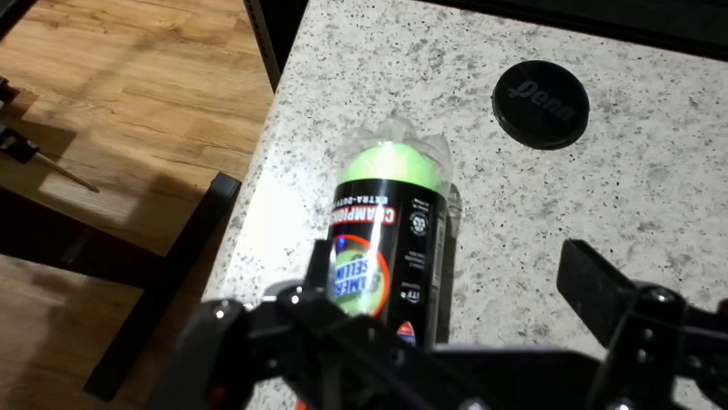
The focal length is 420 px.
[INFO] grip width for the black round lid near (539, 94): 8 centimeters
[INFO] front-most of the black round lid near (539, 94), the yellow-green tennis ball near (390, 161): the yellow-green tennis ball
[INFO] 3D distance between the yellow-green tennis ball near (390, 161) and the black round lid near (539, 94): 17 centimeters
